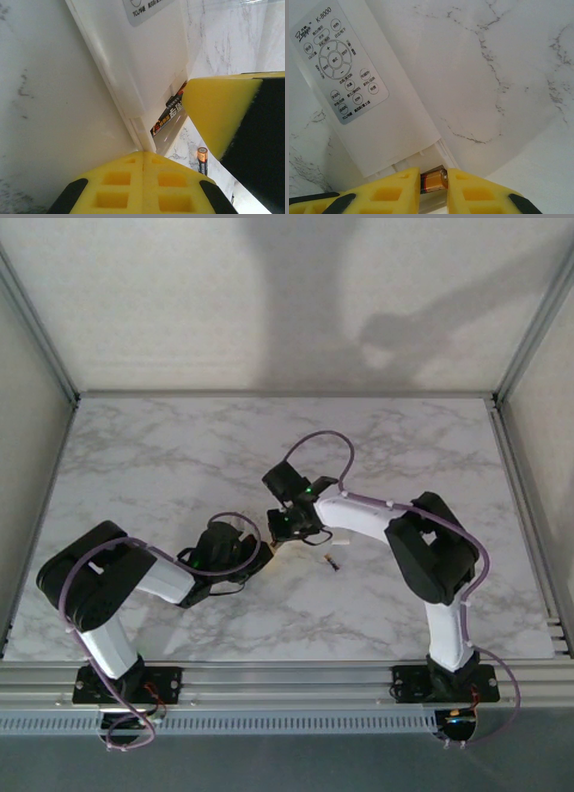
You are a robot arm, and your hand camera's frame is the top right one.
Estimate how much forward motion is left before the fingertips come level with the white remote control at <378, 112>. Tell me briefly.
Answer: Approx. 1.4 cm.
Work out how much the end effector should move sideways and vertically to point at the white remote control at <378, 112>. Reply in plain English.
Answer: 2.9 cm to the left and 3.1 cm up in the gripper's own frame.
